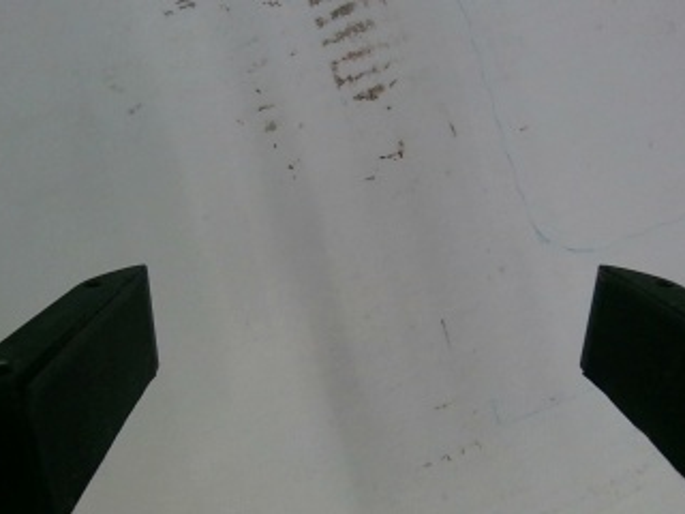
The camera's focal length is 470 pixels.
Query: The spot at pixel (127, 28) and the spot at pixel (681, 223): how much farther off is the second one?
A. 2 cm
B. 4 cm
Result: B.
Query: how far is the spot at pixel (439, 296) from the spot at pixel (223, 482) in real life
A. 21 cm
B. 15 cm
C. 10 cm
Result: B.
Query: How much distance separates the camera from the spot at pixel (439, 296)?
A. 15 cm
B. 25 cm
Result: B.
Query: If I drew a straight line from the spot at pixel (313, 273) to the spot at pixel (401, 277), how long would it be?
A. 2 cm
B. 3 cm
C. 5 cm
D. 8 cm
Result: C.
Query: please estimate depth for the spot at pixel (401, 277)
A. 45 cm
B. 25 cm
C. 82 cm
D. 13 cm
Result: B.
